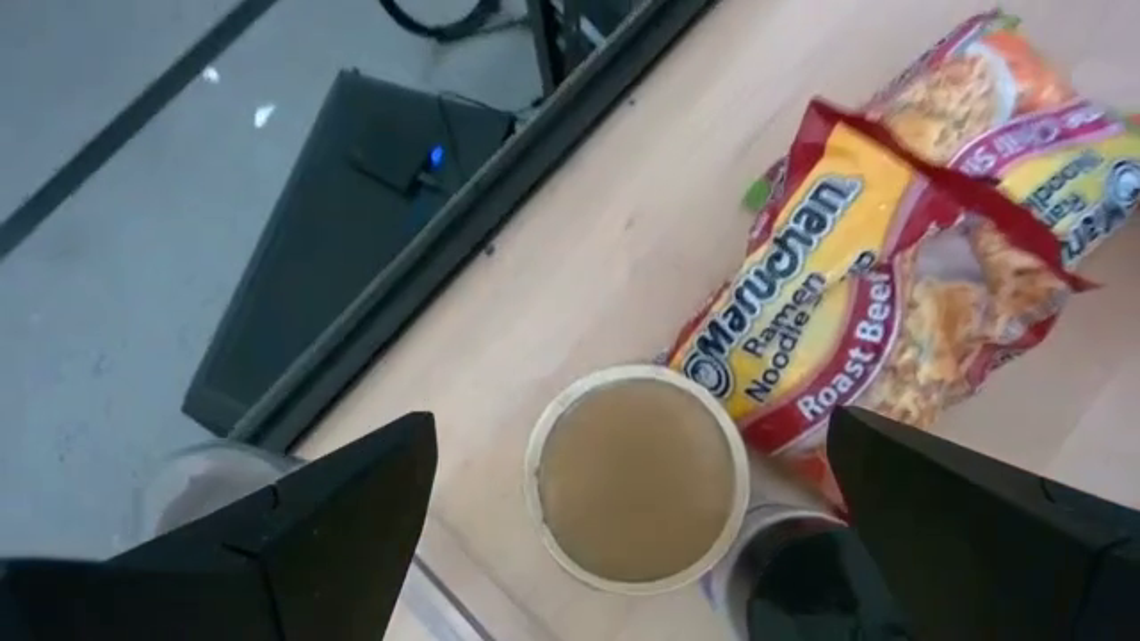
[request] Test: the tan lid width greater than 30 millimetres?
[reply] yes
